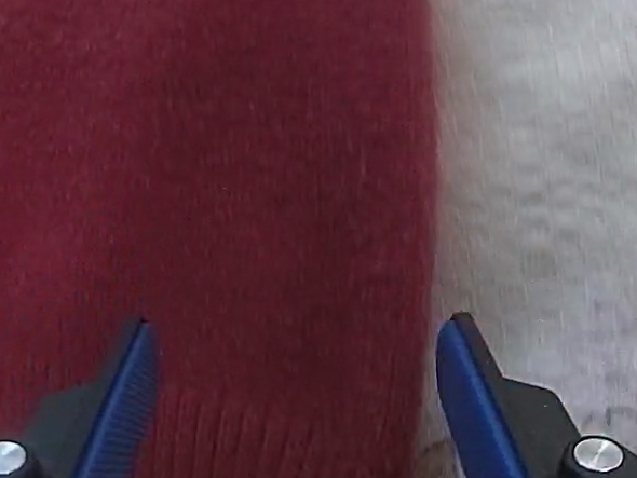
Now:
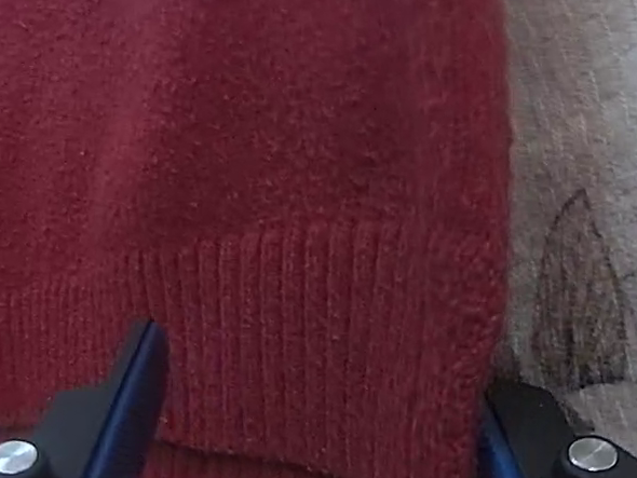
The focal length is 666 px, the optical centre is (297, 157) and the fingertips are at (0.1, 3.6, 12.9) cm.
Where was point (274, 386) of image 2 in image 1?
out of view
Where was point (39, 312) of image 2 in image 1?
out of view
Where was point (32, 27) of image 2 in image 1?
out of view
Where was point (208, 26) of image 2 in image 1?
[151, 193]
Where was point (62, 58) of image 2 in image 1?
out of view
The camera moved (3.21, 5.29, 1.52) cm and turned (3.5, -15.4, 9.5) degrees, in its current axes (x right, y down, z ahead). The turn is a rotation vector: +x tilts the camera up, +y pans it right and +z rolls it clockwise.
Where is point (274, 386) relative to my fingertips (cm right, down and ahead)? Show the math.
Same point in image 1: out of view, so can't triangulate
Estimated depth ≈ 12.4 cm
Right of the camera ≈ -0.5 cm
Down from the camera ≈ 4.5 cm
Offset = (right, down, depth) − fingertips = (-0.5, 4.5, 12.4) − (0.1, 3.6, 12.9) = (-0.6, 0.9, -0.5) cm
Would the fingertips close on that exact spot? yes
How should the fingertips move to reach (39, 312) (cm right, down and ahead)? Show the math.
Same point in image 1: out of view, so can't triangulate
Estimated depth ≈ 20.0 cm
Right of the camera ≈ -8.4 cm
Down from the camera ≈ 5.0 cm
Offset = (right, down, depth) − fingertips = (-8.4, 5.0, 20.0) − (0.1, 3.6, 12.9) = (-8.5, 1.4, 7.1) cm
Would the fingertips close on that exact spot? no
